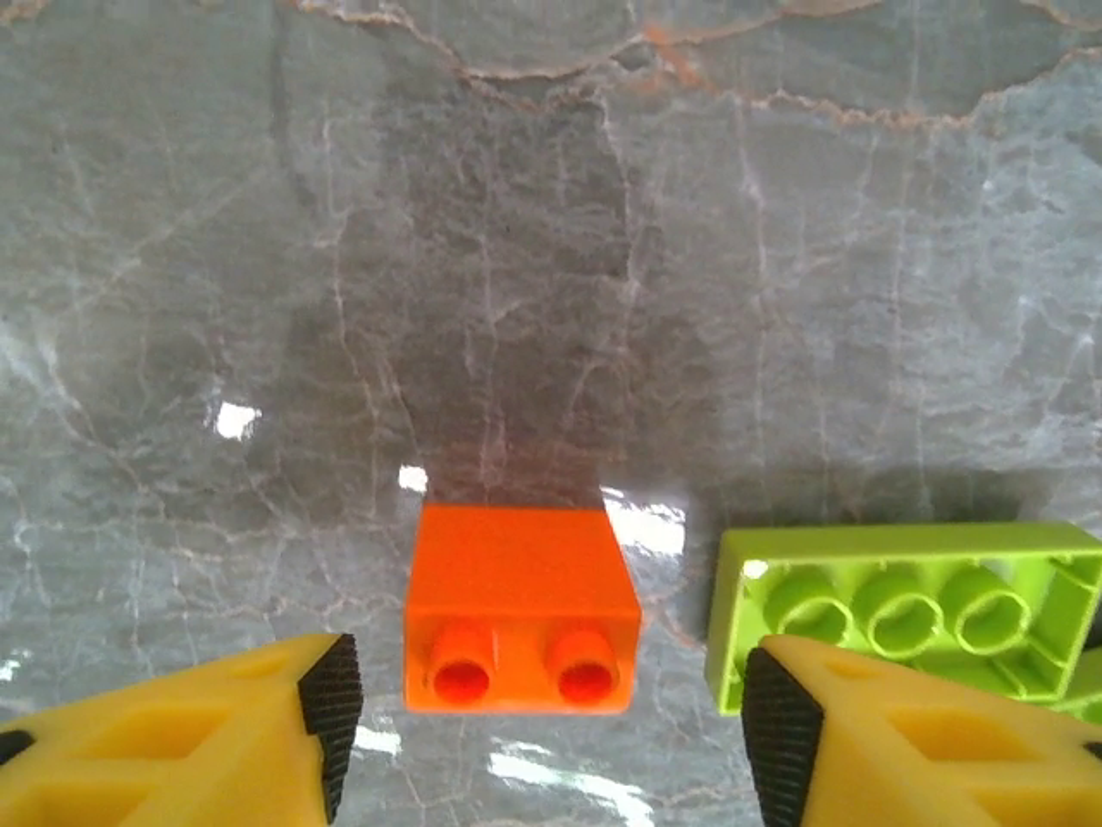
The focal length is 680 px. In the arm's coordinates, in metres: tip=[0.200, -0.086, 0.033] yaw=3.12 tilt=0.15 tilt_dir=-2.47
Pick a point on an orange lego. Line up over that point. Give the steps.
Orange lego: at (522, 607)
Where the gripper would land: (551, 665)
Offset right in the picture: about -0.003 m
Offset up in the picture: about 0.009 m
Picture right, in the arm's axes = (cos(yaw), sin(yaw)) = (cos(3.12), sin(3.12)) = (-1.000, 0.022)
Picture up, in the arm's axes = (-sin(yaw), cos(yaw)) = (-0.022, -1.000)
Move = offset right * picture right + offset up * picture up = -0.003 * (-1.000, 0.022) + 0.009 * (-0.022, -1.000) = (0.003, -0.009) m
New position = tip + move = (0.200, -0.086) + (0.003, -0.009) = (0.203, -0.095) m
Distance to move = sqrt(0.003^2 + (-0.009)^2) = 0.009 m
Lined up already (within 0.02 m)? 0.009 < 0.02, so yes
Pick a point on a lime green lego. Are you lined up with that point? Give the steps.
Lime green lego: at (977, 603)
Where the gripper would land: (551, 665)
Offset right in the picture: about 0.074 m
Offset up in the picture: about -0.006 m (measured in the arm's xy plane; from this camera angle, the point appears above the landing spot)
Picture right, in the arm's axes = (cos(yaw), sin(yaw)) = (cos(3.12), sin(3.12)) = (-1.000, 0.022)
Picture up, in the arm's axes = (-sin(yaw), cos(yaw)) = (-0.022, -1.000)
Move = offset right * picture right + offset up * picture up = 0.074 * (-1.000, 0.022) + (-0.006) * (-0.022, -1.000) = (-0.074, 0.008) m
New position = tip + move = (0.200, -0.086) + (-0.074, 0.008) = (0.126, -0.078) m
Distance to move = sqrt((-0.074)^2 + 0.008^2) = 0.074 m
Lined up (within 0.02 m)? 0.074 >= 0.02, so no
